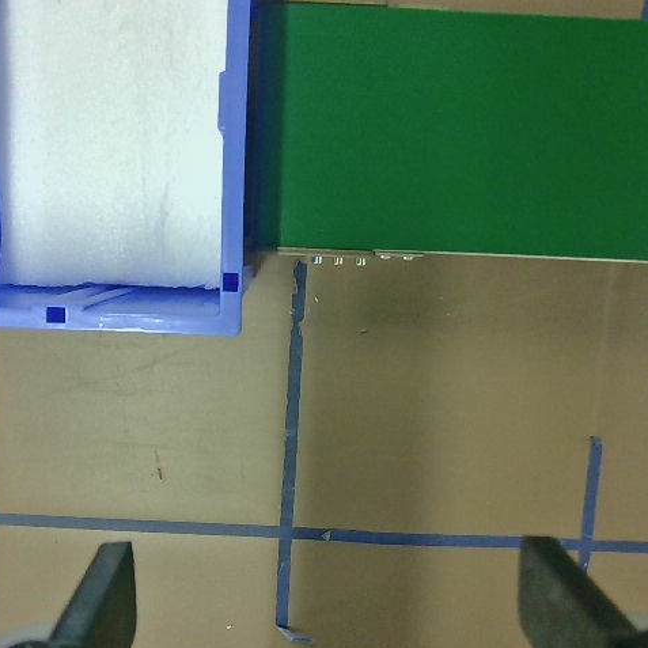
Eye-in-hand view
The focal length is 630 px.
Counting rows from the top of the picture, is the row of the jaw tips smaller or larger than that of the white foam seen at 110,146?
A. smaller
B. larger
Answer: B
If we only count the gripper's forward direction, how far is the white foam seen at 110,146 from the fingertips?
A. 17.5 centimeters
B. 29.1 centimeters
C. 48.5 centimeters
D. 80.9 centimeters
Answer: B
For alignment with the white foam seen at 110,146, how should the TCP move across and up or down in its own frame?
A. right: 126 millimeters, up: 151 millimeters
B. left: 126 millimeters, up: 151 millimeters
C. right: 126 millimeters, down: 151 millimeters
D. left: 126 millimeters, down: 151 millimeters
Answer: B
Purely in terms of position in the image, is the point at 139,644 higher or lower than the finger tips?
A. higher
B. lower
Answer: B
